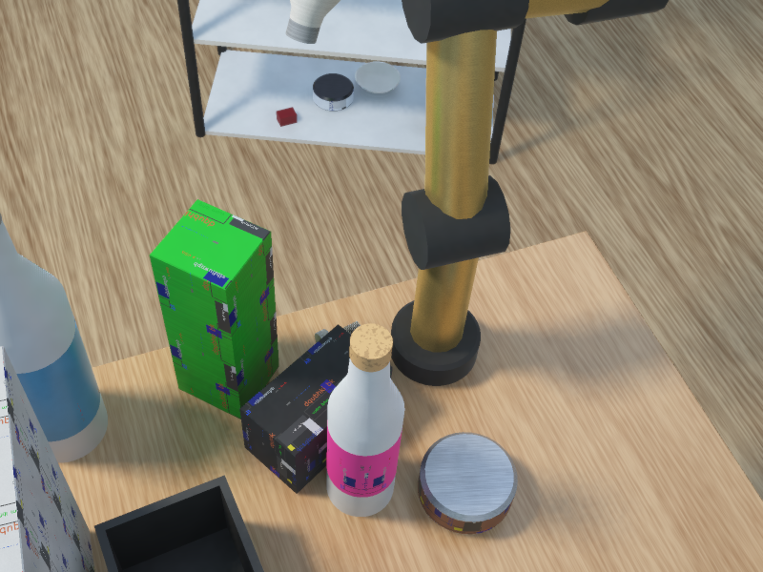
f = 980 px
What's the depth of the bottle at (364, 427) in this frame?
A) 37 cm B) 290 cm C) 73 cm D) 146 cm
=> C
pixel (411, 99) further from lens than pixel (436, 173)
A) No B) Yes
=> B
Is the distance from the camera to pixel (511, 96) smaller than the distance from the camera to the can at (466, 482)?
A) Yes B) No
=> B
